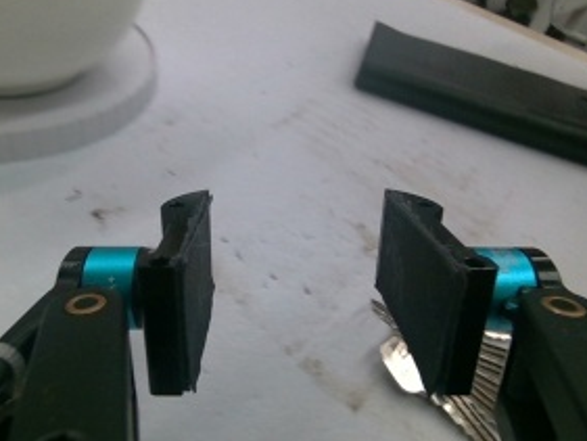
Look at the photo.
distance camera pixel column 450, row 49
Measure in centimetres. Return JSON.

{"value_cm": 36.1}

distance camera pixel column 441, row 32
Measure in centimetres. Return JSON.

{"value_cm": 44.2}

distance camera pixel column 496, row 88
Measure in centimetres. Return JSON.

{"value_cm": 32.3}

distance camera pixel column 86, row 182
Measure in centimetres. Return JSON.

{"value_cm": 18.8}

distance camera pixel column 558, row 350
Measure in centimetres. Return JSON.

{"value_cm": 6.5}

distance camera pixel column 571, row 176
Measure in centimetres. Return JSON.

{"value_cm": 29.4}

